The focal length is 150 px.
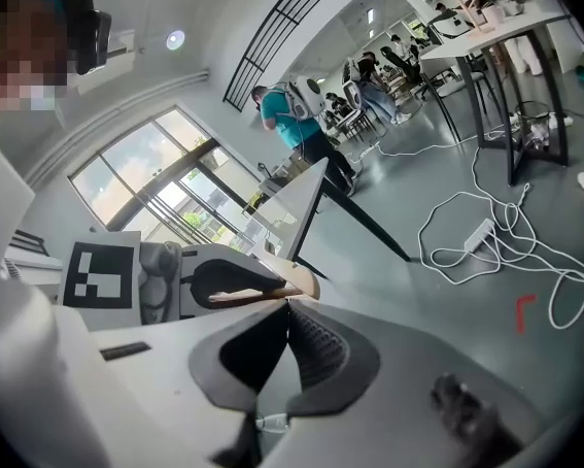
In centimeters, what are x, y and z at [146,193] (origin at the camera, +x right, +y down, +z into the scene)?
(-294.9, -77.5, 237.9)

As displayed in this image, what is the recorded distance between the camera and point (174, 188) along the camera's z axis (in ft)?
10.353

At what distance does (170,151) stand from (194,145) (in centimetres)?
69.8

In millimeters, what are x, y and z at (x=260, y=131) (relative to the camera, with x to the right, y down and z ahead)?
(-1105, -3545, 4666)

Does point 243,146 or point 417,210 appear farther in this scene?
point 243,146

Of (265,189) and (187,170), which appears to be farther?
(187,170)

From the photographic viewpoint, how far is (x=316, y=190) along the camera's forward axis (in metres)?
0.364

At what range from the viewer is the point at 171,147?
3.206 meters

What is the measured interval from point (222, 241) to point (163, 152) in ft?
9.700

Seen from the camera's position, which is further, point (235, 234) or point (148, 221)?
point (235, 234)

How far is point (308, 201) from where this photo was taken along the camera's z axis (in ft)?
1.143

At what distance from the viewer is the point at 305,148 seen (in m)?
1.539

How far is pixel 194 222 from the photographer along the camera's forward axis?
3.362 meters

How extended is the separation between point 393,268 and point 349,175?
138.4 cm

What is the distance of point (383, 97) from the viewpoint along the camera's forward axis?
64.71 inches

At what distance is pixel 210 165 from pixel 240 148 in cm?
102.5

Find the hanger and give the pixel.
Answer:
(304, 288)

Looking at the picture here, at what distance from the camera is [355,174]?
1.965 meters
